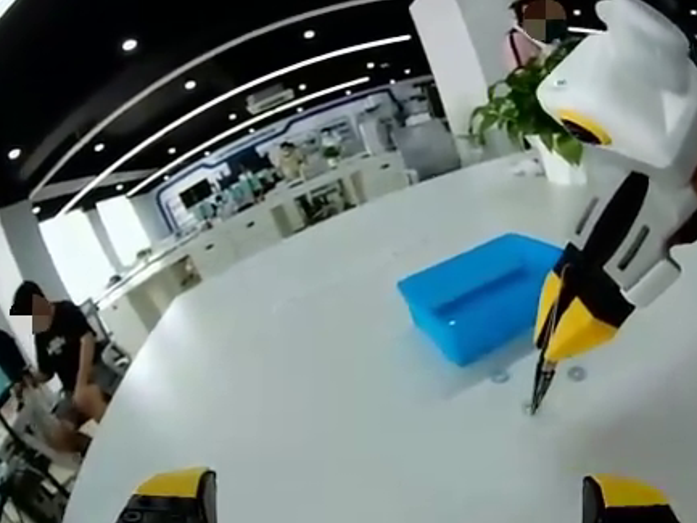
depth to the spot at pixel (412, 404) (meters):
0.27
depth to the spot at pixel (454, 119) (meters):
3.38
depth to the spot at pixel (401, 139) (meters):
2.55
